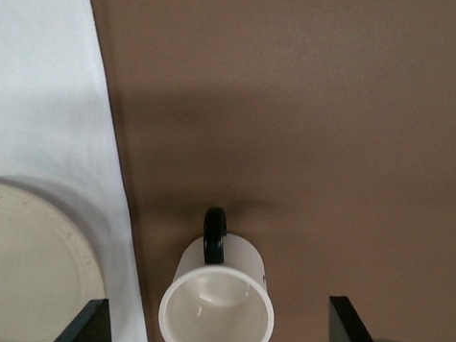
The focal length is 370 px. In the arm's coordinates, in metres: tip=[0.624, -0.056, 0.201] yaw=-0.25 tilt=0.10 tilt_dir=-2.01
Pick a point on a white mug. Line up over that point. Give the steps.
White mug: at (217, 310)
Going straight down, the gripper lands at: (234, 185)
Error right in the image ≈ -0.021 m
Error up in the image ≈ -0.134 m
Image right, in the arm's axes = (cos(yaw), sin(yaw)) = (cos(-0.25), sin(-0.25)) = (0.969, -0.247)
Image up, in the arm's axes = (-sin(yaw), cos(yaw)) = (0.247, 0.969)
Move = error right × image right + error up × image up = -0.021 × (0.969, -0.247) + (-0.134) × (0.247, 0.969) = (-0.053, -0.125) m
Goal = tip + move = (0.624, -0.056) + (-0.053, -0.125) = (0.571, -0.181) m
Distance to move = √((-0.053)² + (-0.125)²) = 0.136 m
Already lined up (within 0.02 m)? 0.136 ≥ 0.02, so no
